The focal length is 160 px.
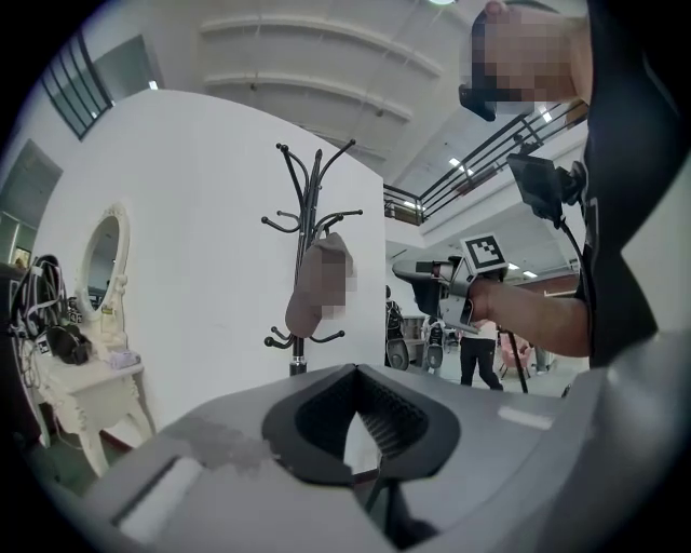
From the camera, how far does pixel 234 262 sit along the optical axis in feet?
2.18

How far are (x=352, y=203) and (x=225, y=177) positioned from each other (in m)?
0.76

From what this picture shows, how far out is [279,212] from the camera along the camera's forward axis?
0.62 metres

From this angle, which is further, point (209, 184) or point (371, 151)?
point (371, 151)

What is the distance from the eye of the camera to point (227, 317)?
61.8cm

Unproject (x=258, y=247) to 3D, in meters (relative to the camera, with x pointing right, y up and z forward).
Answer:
(-0.428, 0.149, 0.710)

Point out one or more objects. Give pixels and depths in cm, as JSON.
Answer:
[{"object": "stand", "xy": [305, 205], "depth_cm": 49.0}]

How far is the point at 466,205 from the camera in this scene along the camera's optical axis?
6.591ft

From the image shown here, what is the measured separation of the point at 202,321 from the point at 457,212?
312.1 cm

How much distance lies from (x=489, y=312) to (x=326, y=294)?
0.32 meters

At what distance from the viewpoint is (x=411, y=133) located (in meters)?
3.35

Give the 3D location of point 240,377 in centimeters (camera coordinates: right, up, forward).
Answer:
(-48.9, -44.5, 59.0)

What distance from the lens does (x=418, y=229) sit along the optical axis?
3.03m

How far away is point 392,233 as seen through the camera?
109.83 inches

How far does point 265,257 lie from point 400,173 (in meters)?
4.66

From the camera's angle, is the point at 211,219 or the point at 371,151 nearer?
the point at 211,219

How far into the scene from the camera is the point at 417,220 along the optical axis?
317.8cm
